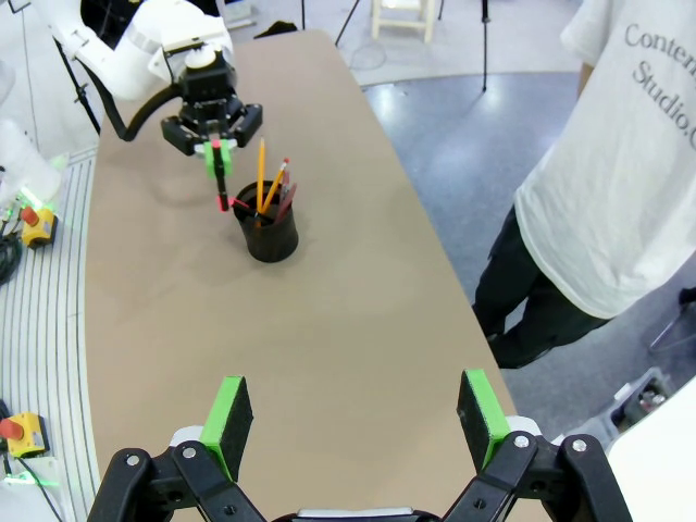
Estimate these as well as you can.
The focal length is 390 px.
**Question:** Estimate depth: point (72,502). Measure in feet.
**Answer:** 1.7 ft

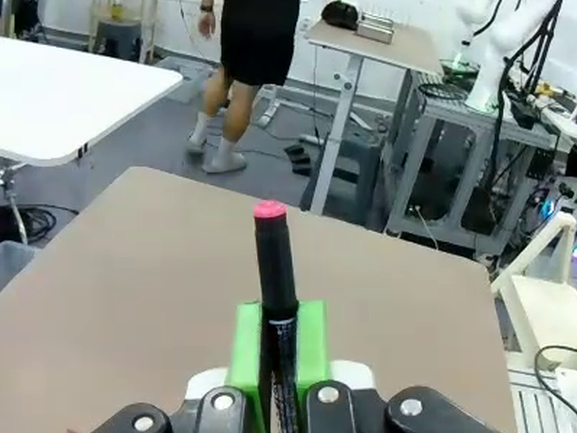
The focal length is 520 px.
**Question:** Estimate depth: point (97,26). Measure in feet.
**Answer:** 11.8 ft

